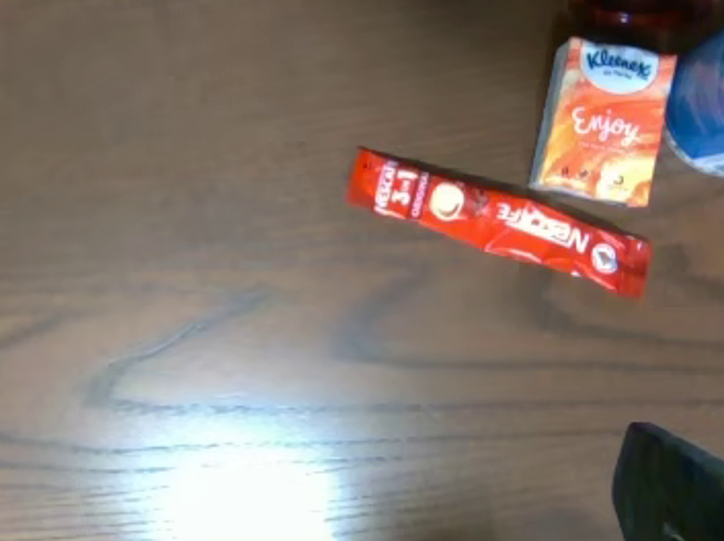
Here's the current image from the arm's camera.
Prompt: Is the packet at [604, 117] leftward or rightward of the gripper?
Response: Right, I think.

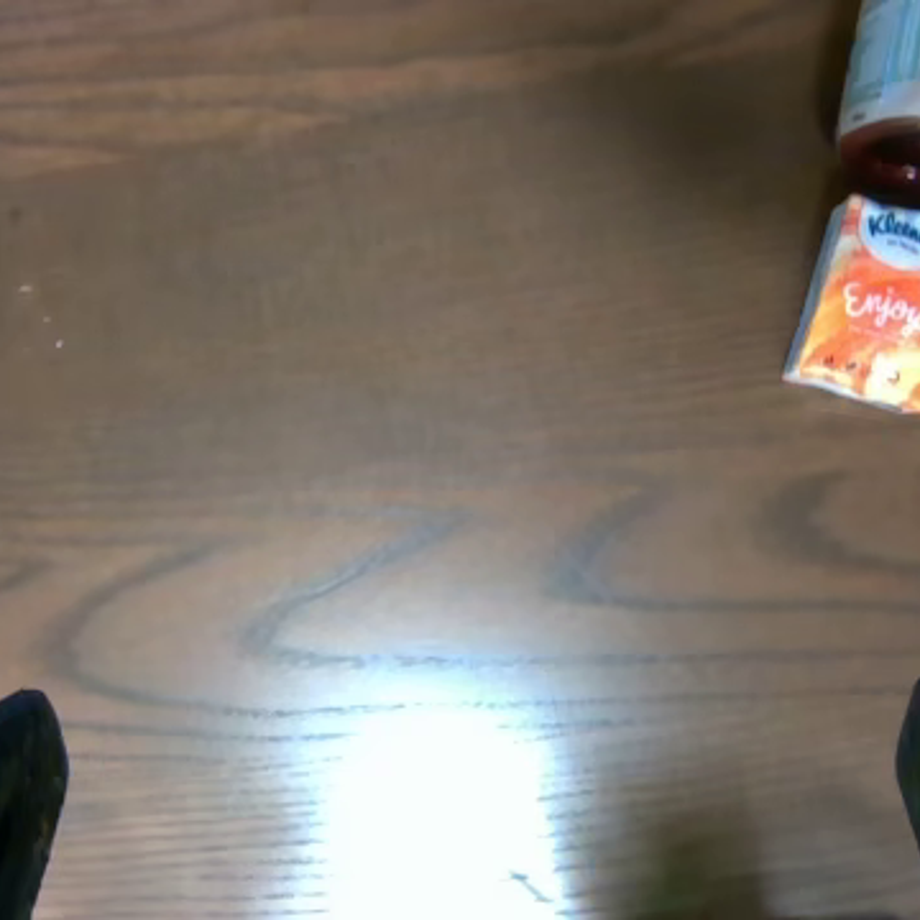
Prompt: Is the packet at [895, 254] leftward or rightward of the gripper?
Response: Right, I think.

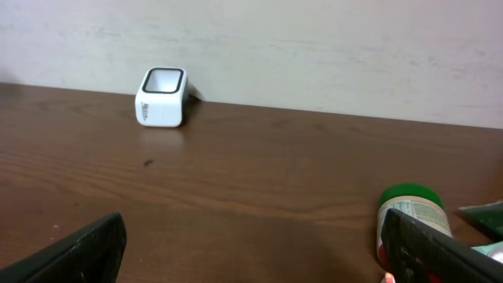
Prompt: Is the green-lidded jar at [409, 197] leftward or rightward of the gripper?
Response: Right, I think.

